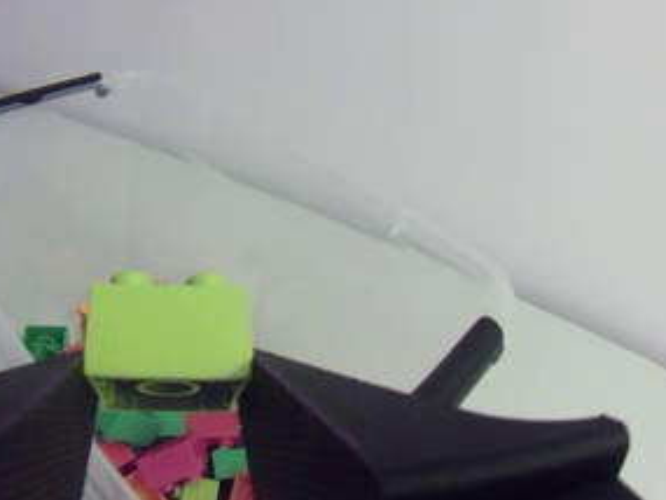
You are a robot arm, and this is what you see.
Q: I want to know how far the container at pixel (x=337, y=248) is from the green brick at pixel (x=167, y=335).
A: Close to 21.3 cm.
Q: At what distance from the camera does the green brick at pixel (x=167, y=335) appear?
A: Maybe 8.8 cm.
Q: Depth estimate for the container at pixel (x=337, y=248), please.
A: 29.8 cm from the camera.
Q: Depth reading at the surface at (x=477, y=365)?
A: I'd estimate 18.7 cm.
